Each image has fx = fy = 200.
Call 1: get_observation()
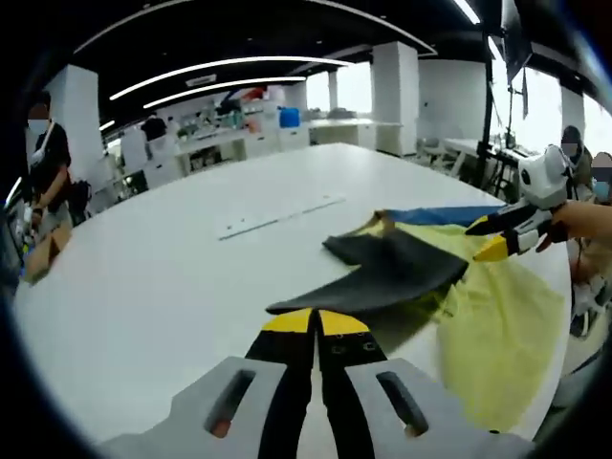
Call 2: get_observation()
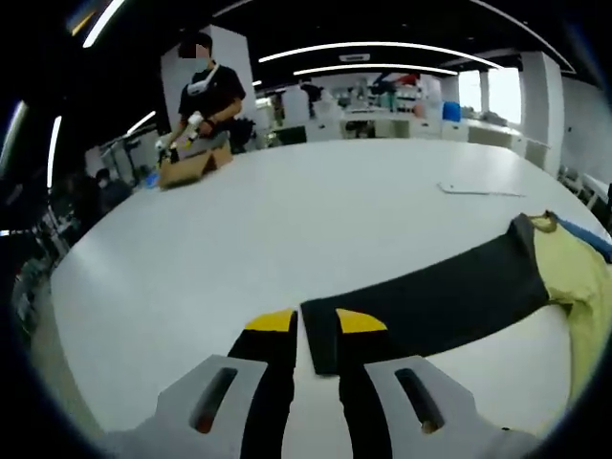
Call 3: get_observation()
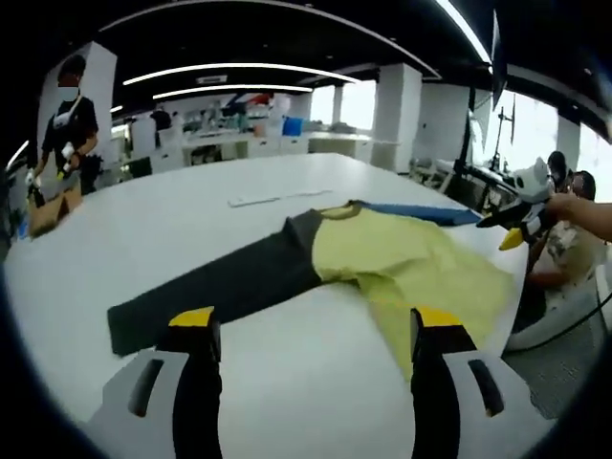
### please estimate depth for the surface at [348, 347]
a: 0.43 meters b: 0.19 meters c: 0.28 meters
b: 0.19 meters

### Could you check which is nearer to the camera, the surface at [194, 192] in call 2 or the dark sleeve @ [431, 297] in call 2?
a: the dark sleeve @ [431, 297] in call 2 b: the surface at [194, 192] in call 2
a: the dark sleeve @ [431, 297] in call 2

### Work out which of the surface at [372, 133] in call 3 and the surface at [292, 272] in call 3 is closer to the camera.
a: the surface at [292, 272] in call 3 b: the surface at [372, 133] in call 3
a: the surface at [292, 272] in call 3

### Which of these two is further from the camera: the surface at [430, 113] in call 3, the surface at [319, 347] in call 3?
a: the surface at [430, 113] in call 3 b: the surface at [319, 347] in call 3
a: the surface at [430, 113] in call 3

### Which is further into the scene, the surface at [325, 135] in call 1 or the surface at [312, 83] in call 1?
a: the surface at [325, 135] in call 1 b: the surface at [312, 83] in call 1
b: the surface at [312, 83] in call 1

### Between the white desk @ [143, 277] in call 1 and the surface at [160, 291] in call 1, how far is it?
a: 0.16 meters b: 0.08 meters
b: 0.08 meters

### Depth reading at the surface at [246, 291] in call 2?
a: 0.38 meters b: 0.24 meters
b: 0.24 meters

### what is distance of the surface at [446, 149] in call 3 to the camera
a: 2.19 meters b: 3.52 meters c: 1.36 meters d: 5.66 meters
b: 3.52 meters

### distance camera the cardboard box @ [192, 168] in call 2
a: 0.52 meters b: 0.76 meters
b: 0.76 meters

